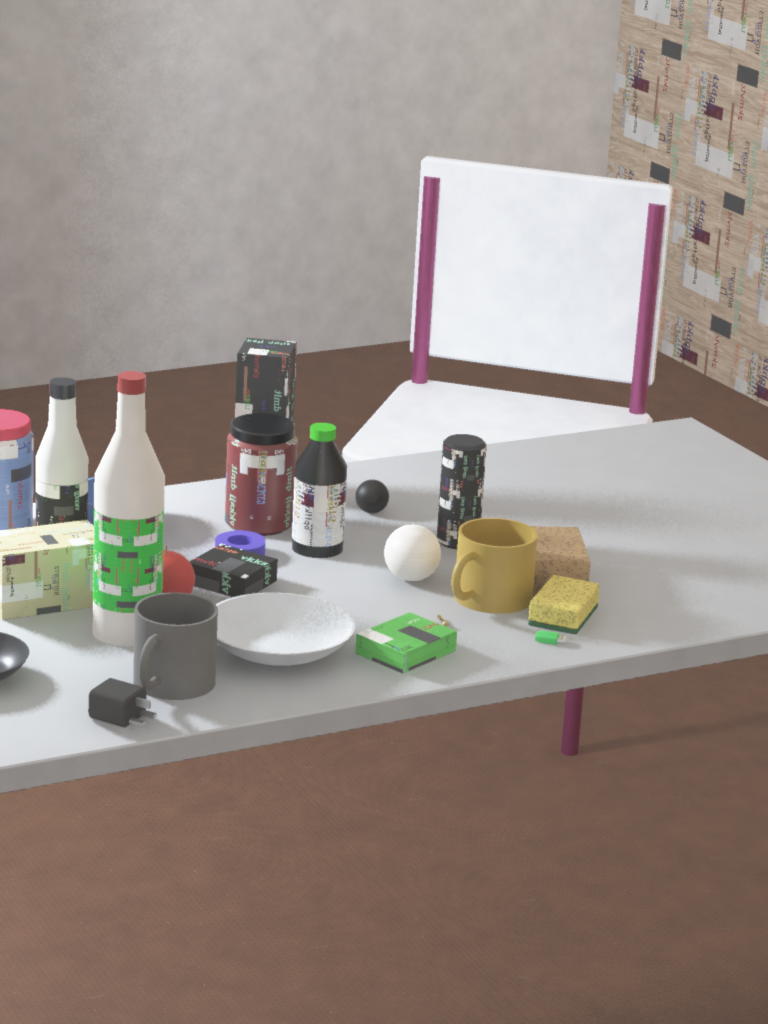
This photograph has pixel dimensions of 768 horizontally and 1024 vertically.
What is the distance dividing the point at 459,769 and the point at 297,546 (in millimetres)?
1077

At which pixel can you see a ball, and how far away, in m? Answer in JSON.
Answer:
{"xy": [412, 553], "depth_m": 3.022}

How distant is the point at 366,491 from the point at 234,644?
441 mm

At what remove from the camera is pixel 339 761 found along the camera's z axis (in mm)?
4109

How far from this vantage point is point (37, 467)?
9.781 feet

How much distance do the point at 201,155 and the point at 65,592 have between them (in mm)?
2948

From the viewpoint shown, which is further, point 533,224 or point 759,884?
point 533,224

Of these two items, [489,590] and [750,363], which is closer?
[489,590]

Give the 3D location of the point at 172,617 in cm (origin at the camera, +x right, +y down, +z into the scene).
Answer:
(-22.7, 11.3, 278.5)

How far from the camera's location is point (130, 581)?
2819mm

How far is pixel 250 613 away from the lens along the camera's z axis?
2.91m

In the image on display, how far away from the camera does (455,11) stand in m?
5.92

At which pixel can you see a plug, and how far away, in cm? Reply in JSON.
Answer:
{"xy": [550, 637], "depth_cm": 290.9}

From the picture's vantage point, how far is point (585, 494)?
336.1 centimetres

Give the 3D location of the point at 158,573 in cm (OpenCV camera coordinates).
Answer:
(-24.7, 6.7, 283.9)

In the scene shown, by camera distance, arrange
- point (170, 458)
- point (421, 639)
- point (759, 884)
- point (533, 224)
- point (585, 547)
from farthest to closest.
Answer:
1. point (170, 458)
2. point (533, 224)
3. point (759, 884)
4. point (585, 547)
5. point (421, 639)

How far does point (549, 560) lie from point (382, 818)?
1023 mm

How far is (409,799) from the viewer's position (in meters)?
4.00

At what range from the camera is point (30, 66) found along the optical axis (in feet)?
17.90
